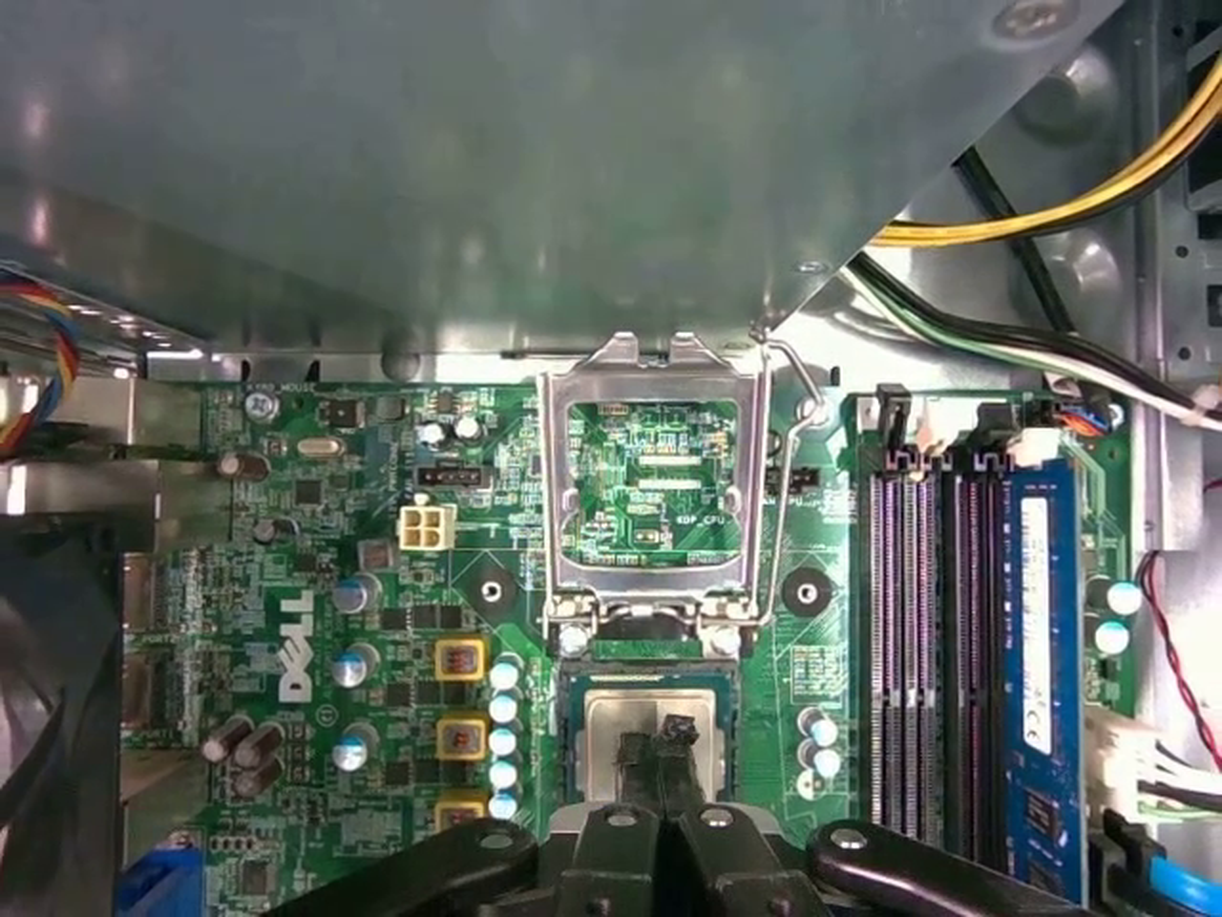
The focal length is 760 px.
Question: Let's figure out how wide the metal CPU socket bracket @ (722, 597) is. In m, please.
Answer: 0.049 metres

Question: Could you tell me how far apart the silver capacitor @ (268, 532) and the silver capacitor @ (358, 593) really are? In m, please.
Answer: Roughly 0.024 metres in a straight line.

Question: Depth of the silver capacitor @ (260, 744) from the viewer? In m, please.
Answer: Somewhere near 0.169 metres.

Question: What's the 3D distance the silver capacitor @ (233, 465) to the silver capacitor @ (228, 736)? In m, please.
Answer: They're about 0.061 metres apart.

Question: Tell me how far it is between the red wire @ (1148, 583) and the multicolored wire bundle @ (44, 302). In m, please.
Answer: My estimate is 0.245 metres.

